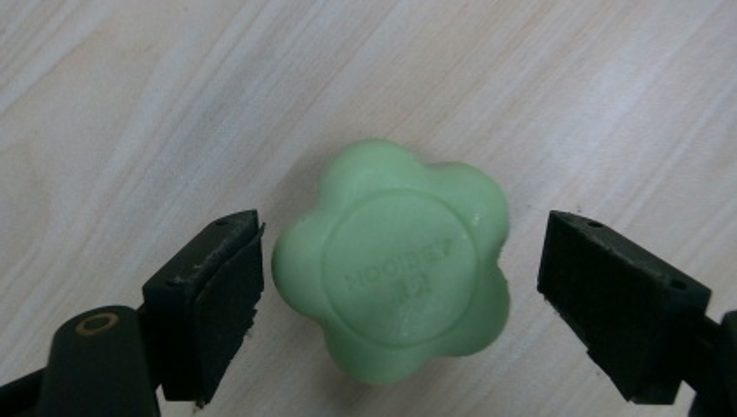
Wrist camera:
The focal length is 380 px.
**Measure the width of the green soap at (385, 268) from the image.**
5.8 cm.

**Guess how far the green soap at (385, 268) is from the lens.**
9.3 cm.

